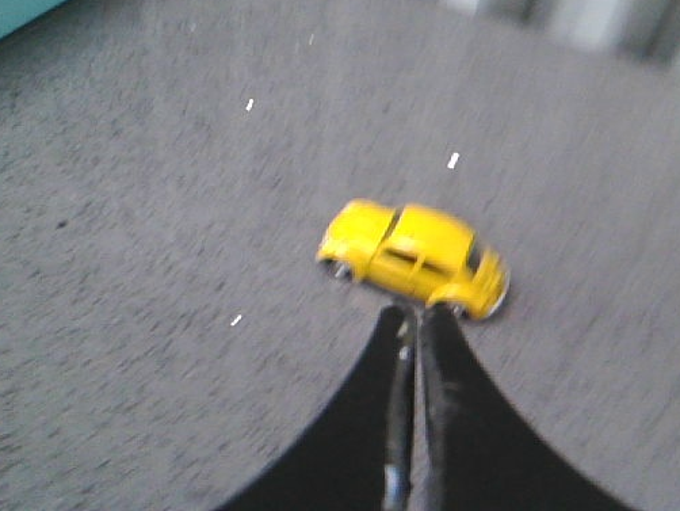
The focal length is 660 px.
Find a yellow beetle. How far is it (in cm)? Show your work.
Position in the image: (412, 250)
Endpoints: (329, 226), (508, 281)
Size in the image = √((508 − 329)² + (281 − 226)²) = 187 px
Physical size ≈ 10.9 cm
Depth = focal length × physical size / size in the image = 660 × 10.9 / 187 = 38.5 cm
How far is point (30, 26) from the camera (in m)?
0.501
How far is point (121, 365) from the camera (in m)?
0.319
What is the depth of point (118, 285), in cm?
35.1
